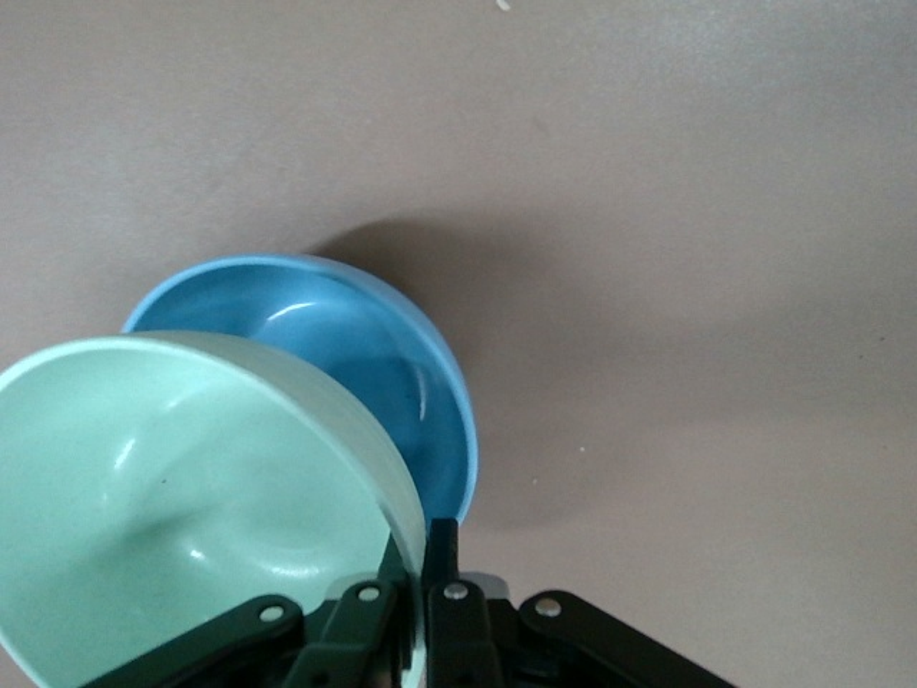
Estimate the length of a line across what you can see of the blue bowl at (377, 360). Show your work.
Real span ≈ 11.8 cm
Edges: (193, 267), (477, 449)
Apparent span = √((477 − 193)² + (449 − 267)²) = 337 px
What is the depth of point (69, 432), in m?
0.16
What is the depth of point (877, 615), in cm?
23.9
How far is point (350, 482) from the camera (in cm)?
18.7
